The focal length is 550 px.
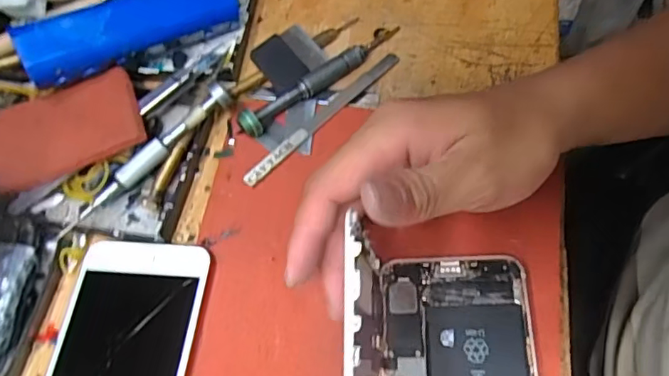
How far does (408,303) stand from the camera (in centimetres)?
28.6

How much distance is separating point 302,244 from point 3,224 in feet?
0.63

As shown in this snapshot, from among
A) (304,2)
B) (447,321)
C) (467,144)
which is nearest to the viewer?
(467,144)

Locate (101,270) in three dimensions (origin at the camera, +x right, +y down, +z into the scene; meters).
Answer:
(-0.131, 0.047, 0.317)

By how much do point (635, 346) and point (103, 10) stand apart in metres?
0.40

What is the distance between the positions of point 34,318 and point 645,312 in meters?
0.38

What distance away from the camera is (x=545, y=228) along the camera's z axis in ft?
0.98

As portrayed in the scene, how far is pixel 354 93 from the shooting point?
0.36 m

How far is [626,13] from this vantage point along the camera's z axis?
50.9 cm

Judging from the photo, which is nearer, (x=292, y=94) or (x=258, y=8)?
(x=292, y=94)

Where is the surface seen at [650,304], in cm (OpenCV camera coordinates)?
(21.2, 7.8, 35.4)

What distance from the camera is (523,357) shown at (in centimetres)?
26.4

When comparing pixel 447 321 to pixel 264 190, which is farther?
pixel 264 190

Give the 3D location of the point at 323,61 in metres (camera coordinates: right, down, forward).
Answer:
(-0.007, -0.083, 0.365)

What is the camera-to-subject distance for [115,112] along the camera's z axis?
1.093 ft

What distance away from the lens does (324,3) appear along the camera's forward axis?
0.40 m

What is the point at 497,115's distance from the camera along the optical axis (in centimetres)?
24.0

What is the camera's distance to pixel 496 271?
287mm

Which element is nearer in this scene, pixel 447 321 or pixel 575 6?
pixel 447 321

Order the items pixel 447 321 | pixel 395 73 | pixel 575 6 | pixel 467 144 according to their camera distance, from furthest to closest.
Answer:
pixel 575 6
pixel 395 73
pixel 447 321
pixel 467 144

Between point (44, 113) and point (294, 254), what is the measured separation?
0.20 m

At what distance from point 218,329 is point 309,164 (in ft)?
0.36

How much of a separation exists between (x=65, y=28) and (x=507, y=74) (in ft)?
0.87
